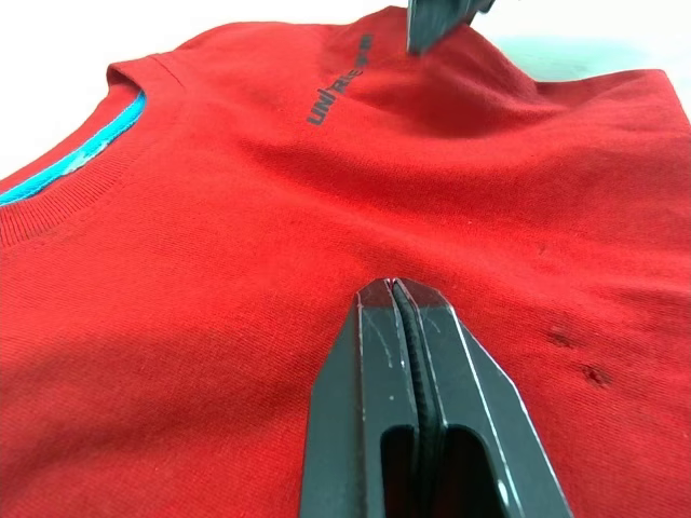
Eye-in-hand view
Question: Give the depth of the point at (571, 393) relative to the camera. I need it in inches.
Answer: The point at (571, 393) sits about 3 inches away.

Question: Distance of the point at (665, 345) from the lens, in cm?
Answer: Maybe 9 centimeters.

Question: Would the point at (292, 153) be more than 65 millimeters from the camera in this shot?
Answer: yes

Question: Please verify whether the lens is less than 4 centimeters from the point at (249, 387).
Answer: no

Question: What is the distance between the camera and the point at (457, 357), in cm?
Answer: About 6 centimeters from the camera.

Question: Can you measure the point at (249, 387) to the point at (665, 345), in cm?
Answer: Around 9 centimeters, point to point.

